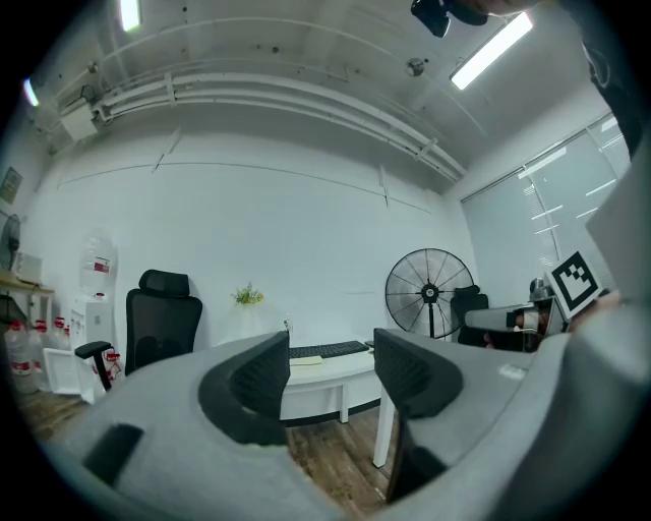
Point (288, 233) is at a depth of 1153mm.
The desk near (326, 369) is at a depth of 510mm.
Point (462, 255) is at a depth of 1847mm.
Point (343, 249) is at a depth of 1287mm.
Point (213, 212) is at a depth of 980mm.
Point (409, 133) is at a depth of 1309mm.
